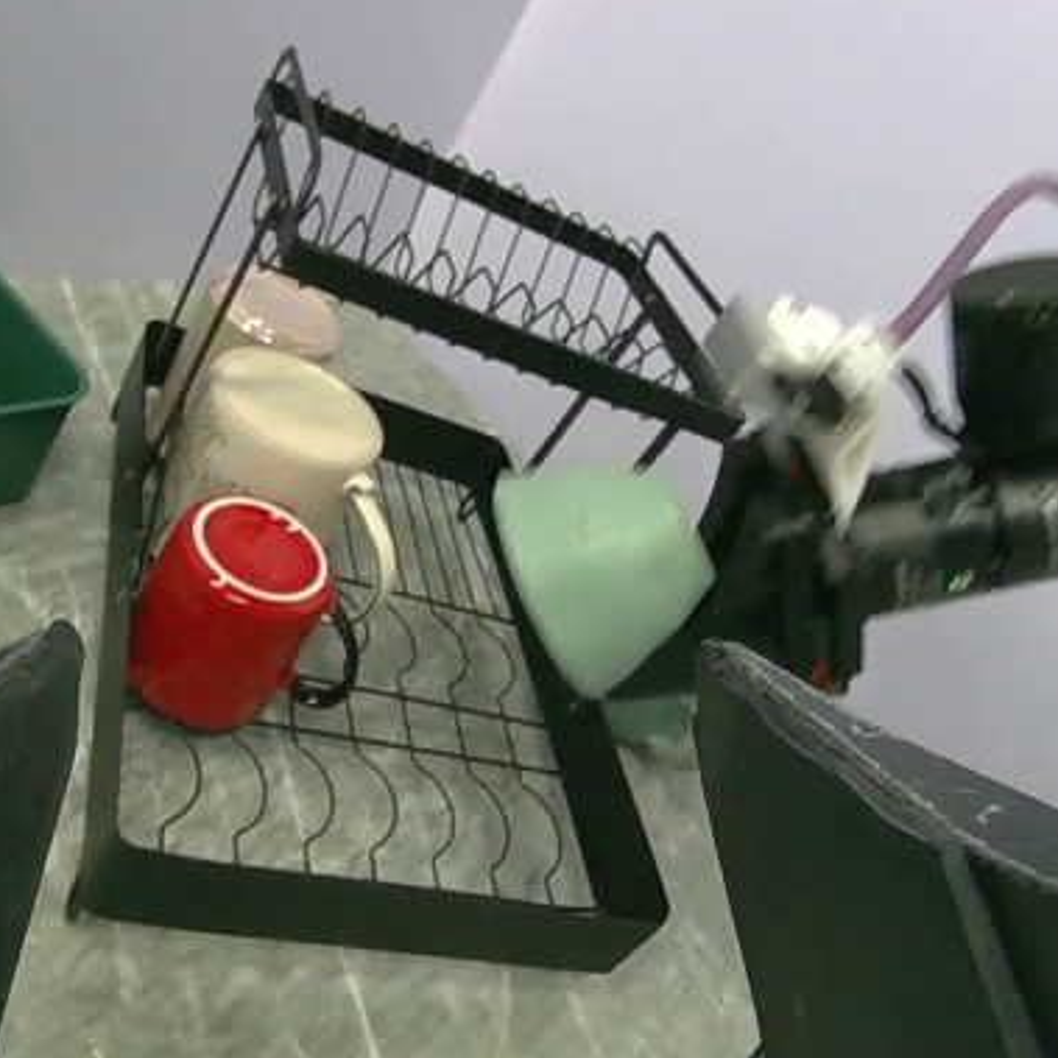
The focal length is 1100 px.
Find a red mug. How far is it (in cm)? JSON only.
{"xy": [238, 593], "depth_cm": 50.2}
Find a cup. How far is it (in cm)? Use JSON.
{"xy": [609, 565], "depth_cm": 39.4}
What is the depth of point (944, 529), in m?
0.402
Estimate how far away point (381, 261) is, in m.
1.090
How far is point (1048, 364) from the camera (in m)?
0.375
